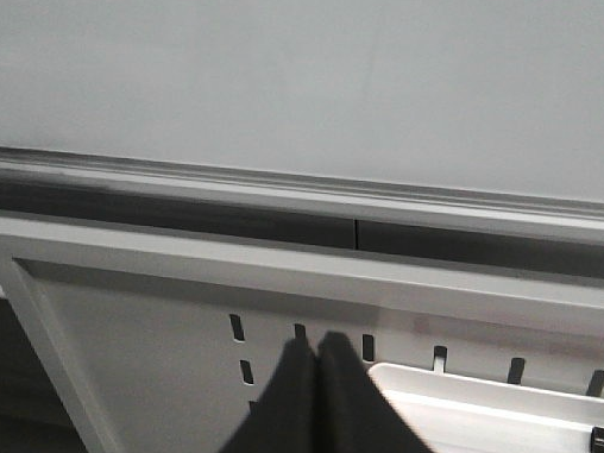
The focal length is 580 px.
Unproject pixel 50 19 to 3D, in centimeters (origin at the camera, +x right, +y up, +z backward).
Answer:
(-10.4, 8.6, -24.7)

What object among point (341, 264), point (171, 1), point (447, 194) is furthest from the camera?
point (341, 264)

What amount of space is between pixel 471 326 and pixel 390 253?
0.203ft

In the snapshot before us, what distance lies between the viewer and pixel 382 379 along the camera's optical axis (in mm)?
334

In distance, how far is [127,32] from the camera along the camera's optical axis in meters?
0.241

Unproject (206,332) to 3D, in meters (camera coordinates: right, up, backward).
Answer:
(-0.059, -0.065, -0.362)

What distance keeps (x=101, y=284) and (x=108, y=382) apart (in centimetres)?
10.3

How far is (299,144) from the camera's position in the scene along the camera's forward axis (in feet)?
0.828

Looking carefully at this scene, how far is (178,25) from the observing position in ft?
0.762

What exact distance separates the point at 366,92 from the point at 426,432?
0.627 feet

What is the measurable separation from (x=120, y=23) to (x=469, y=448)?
26.7cm

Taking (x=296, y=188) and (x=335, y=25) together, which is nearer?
(x=335, y=25)

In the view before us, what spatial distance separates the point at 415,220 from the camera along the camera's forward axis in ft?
0.838

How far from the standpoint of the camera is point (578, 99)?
20.7 cm

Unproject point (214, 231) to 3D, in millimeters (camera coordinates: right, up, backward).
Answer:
(-46, -2, -308)

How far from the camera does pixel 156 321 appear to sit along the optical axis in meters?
0.367

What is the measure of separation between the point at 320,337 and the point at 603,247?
0.160m

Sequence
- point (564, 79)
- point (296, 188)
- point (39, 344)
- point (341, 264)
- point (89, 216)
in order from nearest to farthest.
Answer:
1. point (564, 79)
2. point (296, 188)
3. point (341, 264)
4. point (89, 216)
5. point (39, 344)

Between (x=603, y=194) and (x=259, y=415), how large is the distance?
195 mm

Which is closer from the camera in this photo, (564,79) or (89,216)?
(564,79)

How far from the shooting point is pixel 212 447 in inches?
17.69

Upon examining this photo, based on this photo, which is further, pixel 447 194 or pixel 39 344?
pixel 39 344

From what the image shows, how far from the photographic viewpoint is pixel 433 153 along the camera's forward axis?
23.7 centimetres
